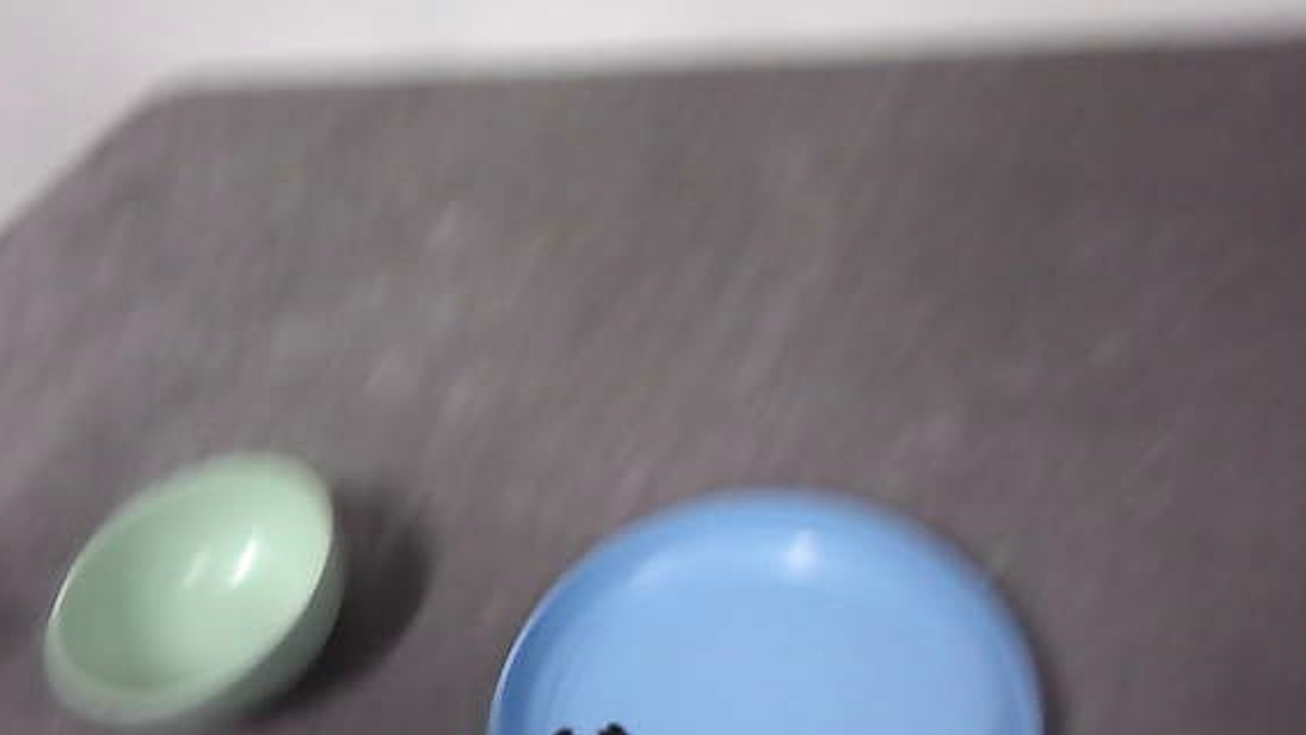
(1) will need to grip the green bowl, how wide is it
No need to be exact.
Solution: 133 mm
(2) I want the one farther from the camera, the blue plate or the green bowl.
Solution: The green bowl
(3) I want to know how far the blue plate near (821, 671) is from the green bowl near (199, 602). No need to be exact.
Solution: 304 mm
